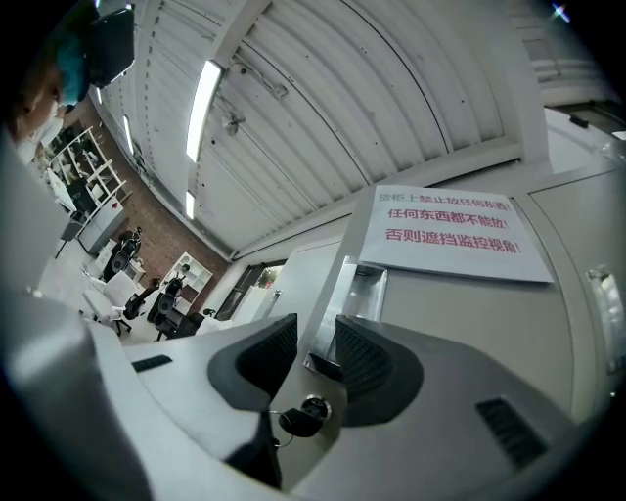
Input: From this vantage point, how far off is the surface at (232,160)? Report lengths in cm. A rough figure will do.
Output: Around 170 cm.
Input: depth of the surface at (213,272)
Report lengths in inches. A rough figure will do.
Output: Around 161 in.
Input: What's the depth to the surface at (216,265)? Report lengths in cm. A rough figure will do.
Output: Around 422 cm.
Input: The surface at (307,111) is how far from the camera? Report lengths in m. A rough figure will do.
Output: Around 1.00 m.
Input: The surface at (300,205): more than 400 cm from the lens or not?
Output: No.
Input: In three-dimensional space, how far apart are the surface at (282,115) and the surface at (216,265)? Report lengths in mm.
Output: Around 4624 mm.
